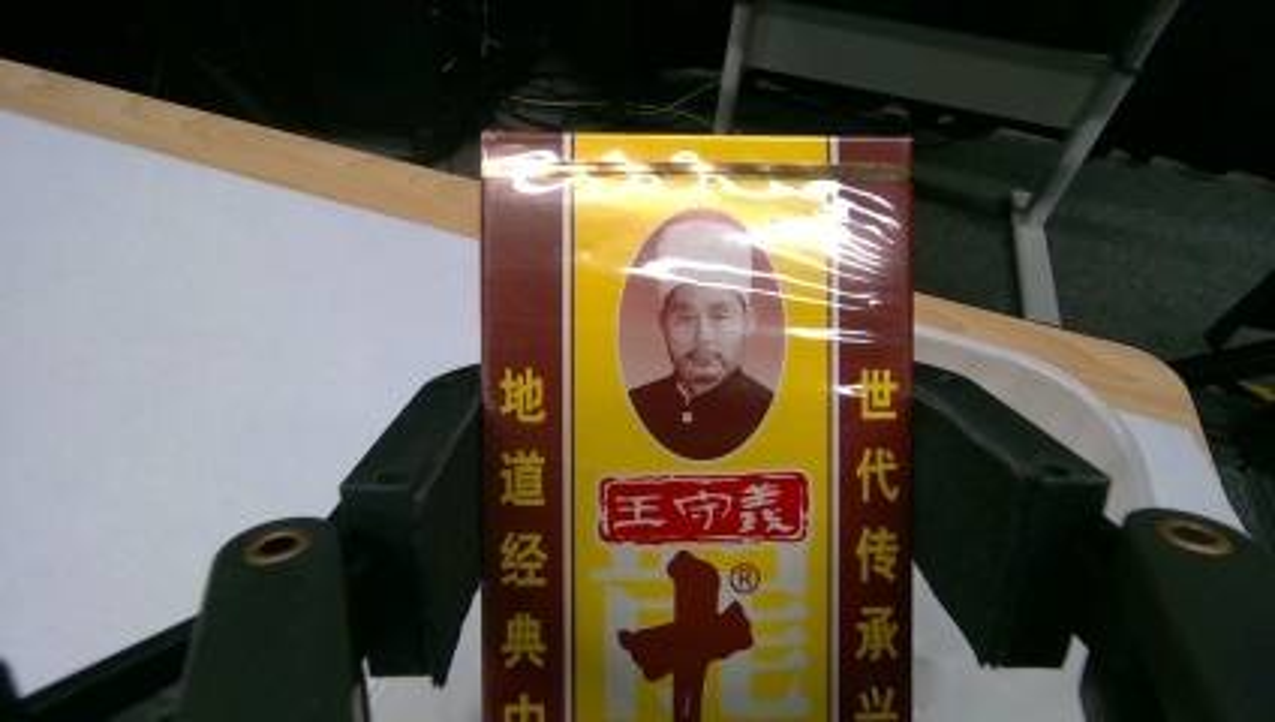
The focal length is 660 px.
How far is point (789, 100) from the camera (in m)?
1.871
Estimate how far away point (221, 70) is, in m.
1.274
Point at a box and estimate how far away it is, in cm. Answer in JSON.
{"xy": [696, 257], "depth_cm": 8.7}
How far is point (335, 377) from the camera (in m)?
0.269
